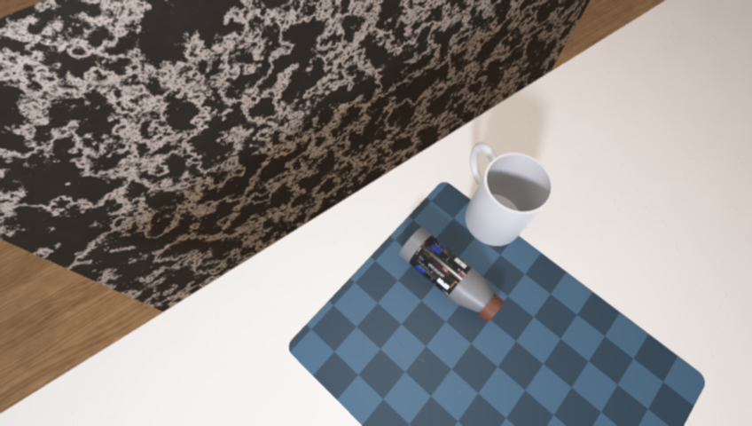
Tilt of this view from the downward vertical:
24°
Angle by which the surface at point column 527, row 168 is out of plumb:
0°
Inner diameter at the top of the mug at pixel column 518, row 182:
6.8 cm
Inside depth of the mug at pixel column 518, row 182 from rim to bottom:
9.5 cm
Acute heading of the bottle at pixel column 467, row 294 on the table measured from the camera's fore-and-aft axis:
50°
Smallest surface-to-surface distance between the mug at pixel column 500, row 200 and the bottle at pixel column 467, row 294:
4.4 cm
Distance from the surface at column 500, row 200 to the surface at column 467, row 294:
14.9 cm
